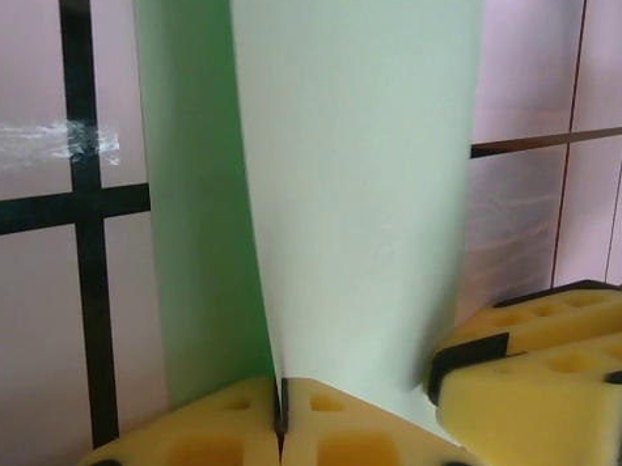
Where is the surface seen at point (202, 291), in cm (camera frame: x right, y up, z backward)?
(-1.7, -0.9, -8.2)

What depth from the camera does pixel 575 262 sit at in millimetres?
250

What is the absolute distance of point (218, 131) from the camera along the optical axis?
0.078 m

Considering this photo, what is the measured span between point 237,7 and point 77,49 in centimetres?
2.7

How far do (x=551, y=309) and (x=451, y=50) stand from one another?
3.31 inches

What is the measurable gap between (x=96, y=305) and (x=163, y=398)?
0.067 feet

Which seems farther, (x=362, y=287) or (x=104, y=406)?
(x=362, y=287)

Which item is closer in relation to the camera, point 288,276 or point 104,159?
point 104,159

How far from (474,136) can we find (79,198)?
0.114 meters

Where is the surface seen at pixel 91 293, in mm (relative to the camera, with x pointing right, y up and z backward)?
(-29, -8, -67)

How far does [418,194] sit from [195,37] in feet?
0.228

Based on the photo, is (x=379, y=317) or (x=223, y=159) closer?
(x=223, y=159)

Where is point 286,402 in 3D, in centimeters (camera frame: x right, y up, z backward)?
(-0.4, -2.6, -8.0)

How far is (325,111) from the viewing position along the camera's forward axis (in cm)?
9.5

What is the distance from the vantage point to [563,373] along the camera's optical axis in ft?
0.389

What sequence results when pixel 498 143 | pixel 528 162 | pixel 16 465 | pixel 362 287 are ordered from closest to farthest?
pixel 16 465, pixel 362 287, pixel 498 143, pixel 528 162

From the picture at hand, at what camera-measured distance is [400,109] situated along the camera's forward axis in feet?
0.374

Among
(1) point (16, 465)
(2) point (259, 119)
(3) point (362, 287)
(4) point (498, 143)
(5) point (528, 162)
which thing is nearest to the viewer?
(1) point (16, 465)

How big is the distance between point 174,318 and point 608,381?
0.089 m

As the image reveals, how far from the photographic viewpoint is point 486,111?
5.89 inches

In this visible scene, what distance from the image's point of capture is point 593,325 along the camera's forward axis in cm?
15.1

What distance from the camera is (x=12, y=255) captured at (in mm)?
59

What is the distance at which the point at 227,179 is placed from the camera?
0.081 meters
